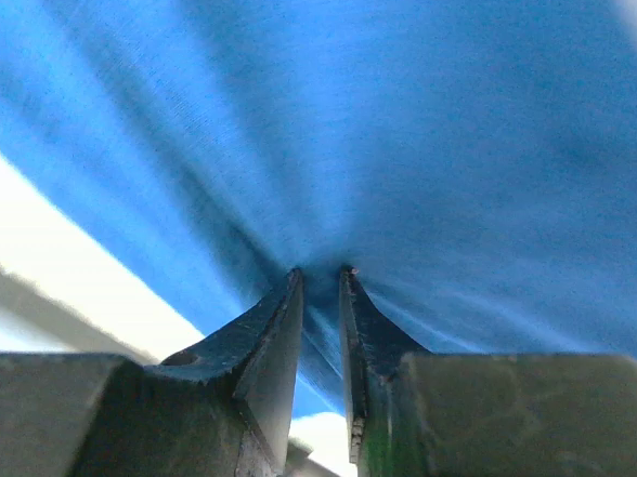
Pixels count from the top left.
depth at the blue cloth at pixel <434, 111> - 9.7 cm.
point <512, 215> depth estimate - 11.0 cm.
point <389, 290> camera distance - 14.8 cm.
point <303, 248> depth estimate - 14.3 cm.
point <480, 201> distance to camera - 11.1 cm.
